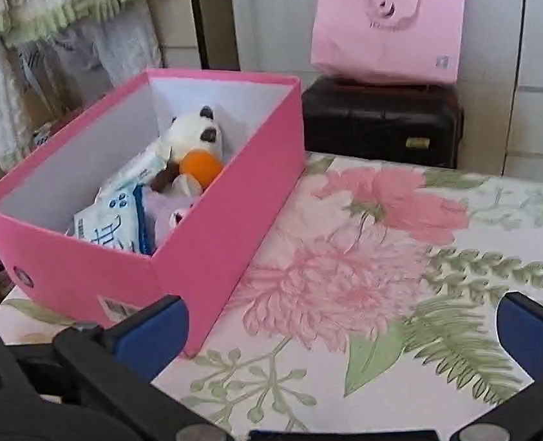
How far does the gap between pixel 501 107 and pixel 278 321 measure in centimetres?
93.7

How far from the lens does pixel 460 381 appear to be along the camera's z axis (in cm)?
31.0

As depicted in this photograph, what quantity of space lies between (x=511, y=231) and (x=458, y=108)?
621 mm

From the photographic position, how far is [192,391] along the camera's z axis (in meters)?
0.333

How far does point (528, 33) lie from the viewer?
3.003ft

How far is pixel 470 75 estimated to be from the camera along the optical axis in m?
1.026

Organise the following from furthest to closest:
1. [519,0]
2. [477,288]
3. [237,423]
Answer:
[519,0], [477,288], [237,423]

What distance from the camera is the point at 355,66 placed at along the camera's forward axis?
0.948m

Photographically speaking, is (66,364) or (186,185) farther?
(186,185)

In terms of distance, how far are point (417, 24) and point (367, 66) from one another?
13.6 cm

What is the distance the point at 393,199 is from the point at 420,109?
0.507 meters

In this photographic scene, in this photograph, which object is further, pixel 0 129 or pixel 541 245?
pixel 0 129

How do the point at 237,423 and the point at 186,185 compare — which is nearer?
the point at 237,423

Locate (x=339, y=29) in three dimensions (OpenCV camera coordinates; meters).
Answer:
(0.134, -0.399, 0.942)

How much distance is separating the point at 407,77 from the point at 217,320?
0.726 metres

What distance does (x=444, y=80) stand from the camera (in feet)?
2.911

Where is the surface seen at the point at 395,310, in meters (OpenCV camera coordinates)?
(0.098, 0.073, 0.373)

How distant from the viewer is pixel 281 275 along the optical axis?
41.8cm

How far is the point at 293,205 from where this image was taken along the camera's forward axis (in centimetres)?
49.5

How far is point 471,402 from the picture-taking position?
29.5 centimetres

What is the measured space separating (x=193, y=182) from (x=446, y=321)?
10.29 inches

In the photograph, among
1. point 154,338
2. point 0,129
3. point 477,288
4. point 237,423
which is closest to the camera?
point 154,338

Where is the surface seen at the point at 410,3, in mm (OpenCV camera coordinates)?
(273, -441, 874)
